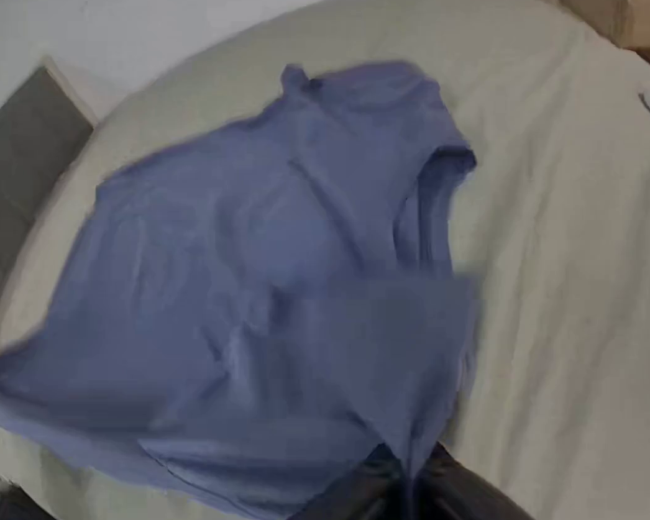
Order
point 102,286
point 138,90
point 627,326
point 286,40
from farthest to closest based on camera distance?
point 138,90 > point 286,40 > point 102,286 > point 627,326

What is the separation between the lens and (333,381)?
0.210 m

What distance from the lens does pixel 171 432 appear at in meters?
0.247

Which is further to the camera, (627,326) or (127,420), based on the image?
(127,420)

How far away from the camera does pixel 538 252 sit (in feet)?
0.720

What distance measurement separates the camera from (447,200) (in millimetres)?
275

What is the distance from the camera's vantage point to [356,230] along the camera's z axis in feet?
0.910

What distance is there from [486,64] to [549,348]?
37.5 centimetres

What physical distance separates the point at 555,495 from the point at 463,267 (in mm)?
165

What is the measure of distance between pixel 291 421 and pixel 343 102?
33.8 centimetres

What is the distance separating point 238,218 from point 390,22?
1.610 feet

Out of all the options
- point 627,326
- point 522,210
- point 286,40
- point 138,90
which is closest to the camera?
point 627,326

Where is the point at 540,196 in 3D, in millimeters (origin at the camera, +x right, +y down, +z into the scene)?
(169, -56, 244)

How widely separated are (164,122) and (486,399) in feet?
2.533

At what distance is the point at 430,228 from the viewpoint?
0.262 m

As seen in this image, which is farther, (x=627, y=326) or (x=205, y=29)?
(x=205, y=29)

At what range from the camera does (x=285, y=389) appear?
0.224 m

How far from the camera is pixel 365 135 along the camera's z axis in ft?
1.115

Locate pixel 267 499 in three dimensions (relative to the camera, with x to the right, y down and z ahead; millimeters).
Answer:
(-44, 147, 188)

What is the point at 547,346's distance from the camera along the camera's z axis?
0.183 meters

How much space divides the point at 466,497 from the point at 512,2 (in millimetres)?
772

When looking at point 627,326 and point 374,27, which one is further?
point 374,27

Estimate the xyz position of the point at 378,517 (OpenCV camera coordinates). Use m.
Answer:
(0.010, 0.059, 0.066)
